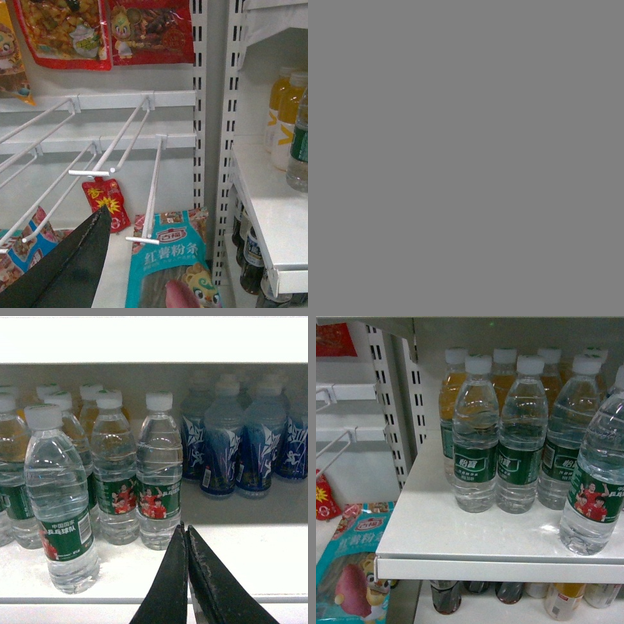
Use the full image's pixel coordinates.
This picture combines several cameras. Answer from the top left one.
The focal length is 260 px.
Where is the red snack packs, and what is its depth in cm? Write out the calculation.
Location: (151, 29)
Endpoints: (111, 33), (191, 30)
Span in pixels = sqrt((191 - 111)^2 + (33 - 30)^2) = 80 px
Actual span ≈ 13.9 cm
Distance = focal length * actual span / span in pixels = 260 * 13.9 / 80 = 45.2 cm
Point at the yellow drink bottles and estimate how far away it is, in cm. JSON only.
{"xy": [282, 118], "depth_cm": 46.1}
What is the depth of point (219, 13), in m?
0.487
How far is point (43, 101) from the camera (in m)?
0.502
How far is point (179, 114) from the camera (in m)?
0.563
